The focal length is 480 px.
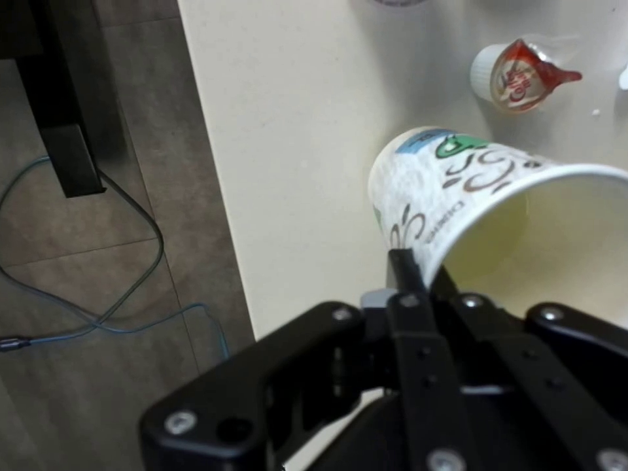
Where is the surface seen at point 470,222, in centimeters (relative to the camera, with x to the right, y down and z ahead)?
(4.6, -0.4, 14.0)

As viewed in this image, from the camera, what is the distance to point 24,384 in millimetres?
1185

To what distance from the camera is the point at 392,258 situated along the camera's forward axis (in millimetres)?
161

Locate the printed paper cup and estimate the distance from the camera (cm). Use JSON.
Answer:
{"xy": [516, 226], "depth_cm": 20.9}

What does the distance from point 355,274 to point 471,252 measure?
0.08m

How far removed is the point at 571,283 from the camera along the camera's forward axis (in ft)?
0.62

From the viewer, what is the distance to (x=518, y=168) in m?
0.15

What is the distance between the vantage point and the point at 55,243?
3.508 ft

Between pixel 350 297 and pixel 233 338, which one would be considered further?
pixel 233 338

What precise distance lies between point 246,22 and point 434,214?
13.2 cm

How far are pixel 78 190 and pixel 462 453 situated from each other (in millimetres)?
1010

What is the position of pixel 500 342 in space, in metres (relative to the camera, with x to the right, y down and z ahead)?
(0.039, 0.023, 0.100)

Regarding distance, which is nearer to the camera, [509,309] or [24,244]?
[509,309]

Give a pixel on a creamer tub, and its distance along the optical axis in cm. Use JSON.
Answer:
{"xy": [510, 78], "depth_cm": 21.2}

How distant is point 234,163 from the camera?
9.69 inches

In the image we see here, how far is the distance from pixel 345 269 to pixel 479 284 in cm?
8.4

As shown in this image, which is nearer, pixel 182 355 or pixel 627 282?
pixel 627 282

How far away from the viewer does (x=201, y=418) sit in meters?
0.09

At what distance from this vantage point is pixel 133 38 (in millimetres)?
946
